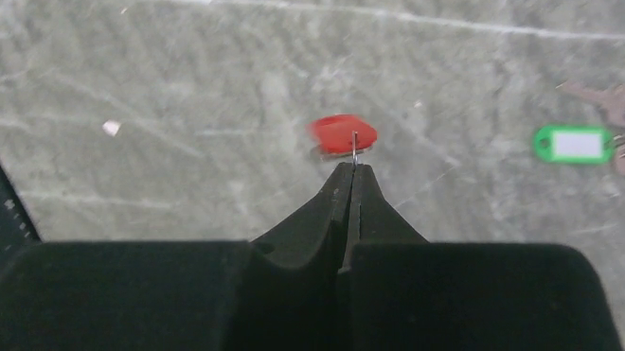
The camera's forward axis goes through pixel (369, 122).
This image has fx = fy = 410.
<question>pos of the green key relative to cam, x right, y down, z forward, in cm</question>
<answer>(11.8, 1.3, 24.5)</answer>
